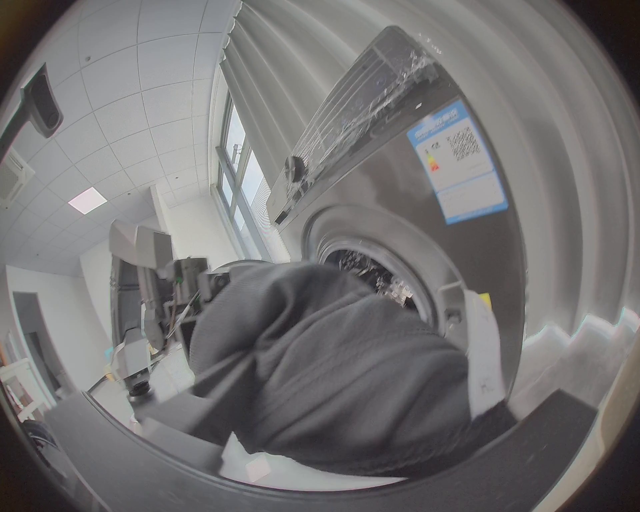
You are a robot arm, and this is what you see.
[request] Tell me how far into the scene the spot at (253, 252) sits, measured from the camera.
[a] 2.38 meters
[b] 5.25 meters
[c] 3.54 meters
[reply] c
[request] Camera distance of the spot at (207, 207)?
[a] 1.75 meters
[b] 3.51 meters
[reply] b
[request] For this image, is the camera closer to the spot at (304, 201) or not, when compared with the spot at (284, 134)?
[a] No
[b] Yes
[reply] b
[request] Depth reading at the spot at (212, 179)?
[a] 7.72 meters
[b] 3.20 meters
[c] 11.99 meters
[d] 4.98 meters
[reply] b
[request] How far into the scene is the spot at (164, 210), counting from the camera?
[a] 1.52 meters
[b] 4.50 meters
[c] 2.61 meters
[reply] c
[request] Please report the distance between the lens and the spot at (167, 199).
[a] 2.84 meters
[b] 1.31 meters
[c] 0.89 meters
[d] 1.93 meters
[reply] a
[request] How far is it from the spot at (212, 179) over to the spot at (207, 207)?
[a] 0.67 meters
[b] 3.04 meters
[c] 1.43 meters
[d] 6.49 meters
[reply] a
